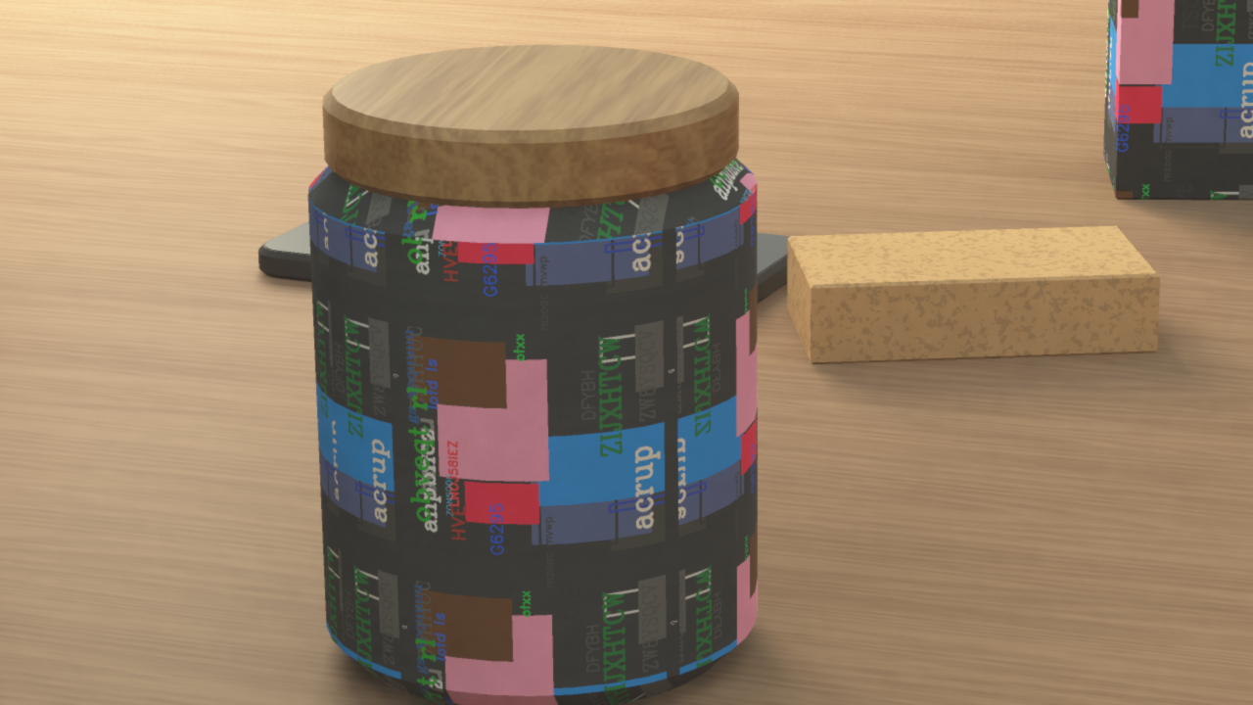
**How far from the camera would you say the jar at pixel 536,373 is?**
60.7 centimeters

**Can you tell how much farther the camera is from pixel 895,274 than from pixel 635,434?**
23.4 centimeters

**Along the viewing direction, how far away is the box at pixel 971,295?**
84.5 centimeters

**How far away from the viewer does pixel 1139,127 sit?**
99.9 centimeters

**What is the distance between the camera and pixel 1039,116?**
111.8 centimeters

**I'm wondering how far the box at pixel 971,295 is from the jar at pixel 536,373.**
26.1 centimeters

**how far away is pixel 653,459 from the camera in this shot**
61.9 centimeters

